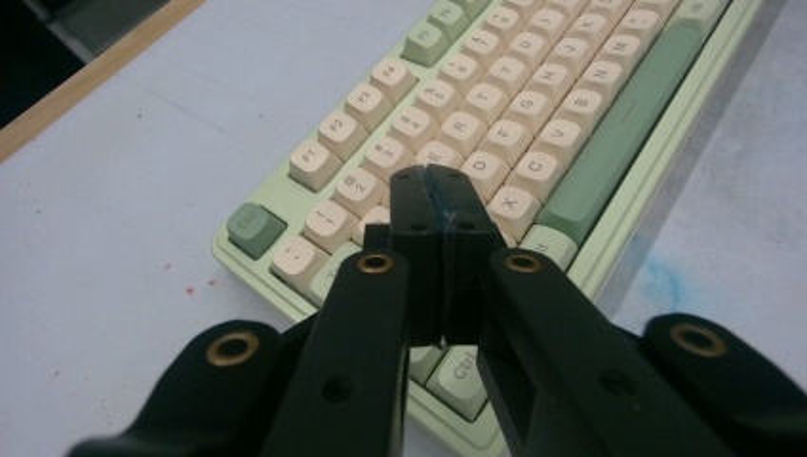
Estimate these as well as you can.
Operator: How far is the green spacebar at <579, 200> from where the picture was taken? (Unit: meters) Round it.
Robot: 0.15
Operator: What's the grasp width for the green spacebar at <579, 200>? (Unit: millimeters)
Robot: 17
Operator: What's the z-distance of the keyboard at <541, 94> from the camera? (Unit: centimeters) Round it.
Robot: 18
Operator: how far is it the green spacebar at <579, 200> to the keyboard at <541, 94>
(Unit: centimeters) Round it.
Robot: 6
